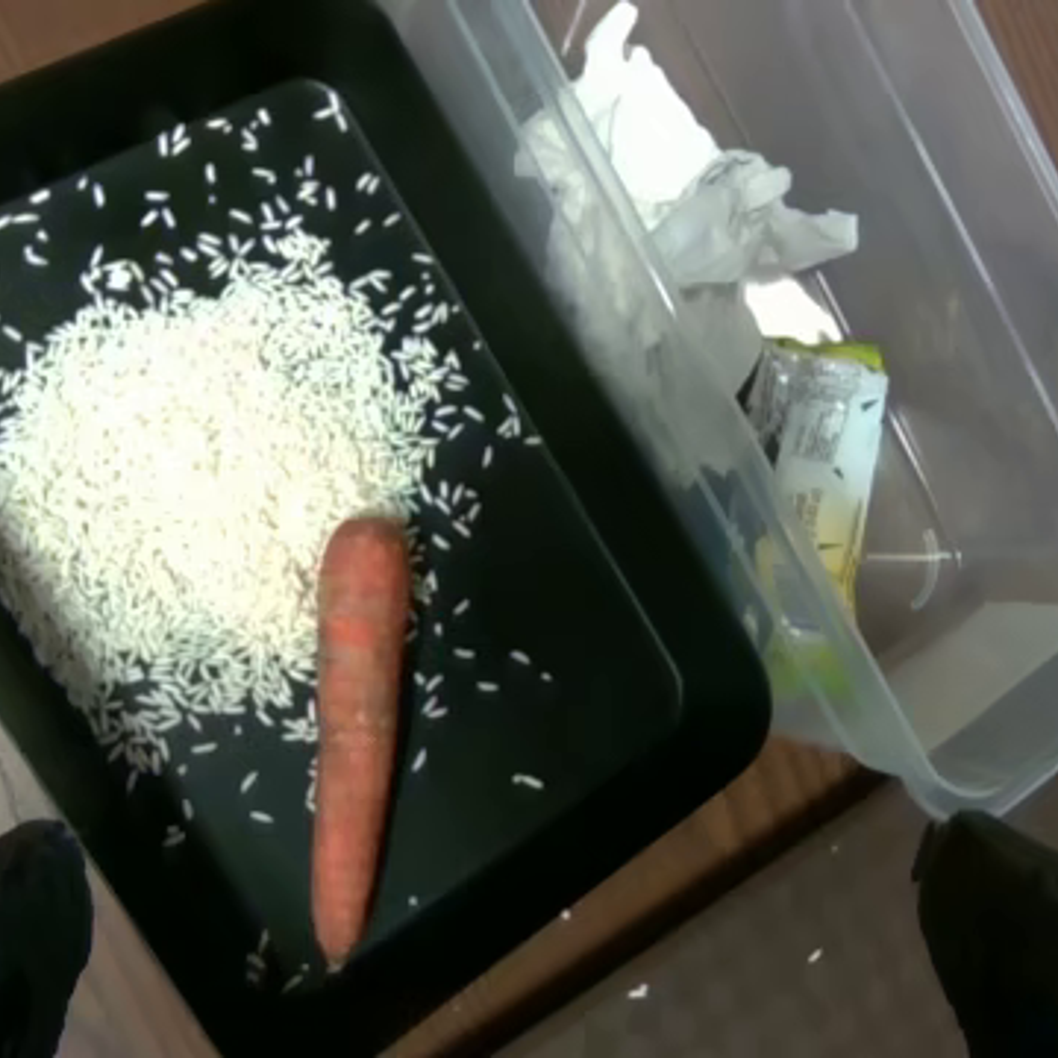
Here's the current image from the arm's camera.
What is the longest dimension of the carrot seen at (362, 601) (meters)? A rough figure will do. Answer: 0.13 m
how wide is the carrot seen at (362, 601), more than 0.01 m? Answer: yes
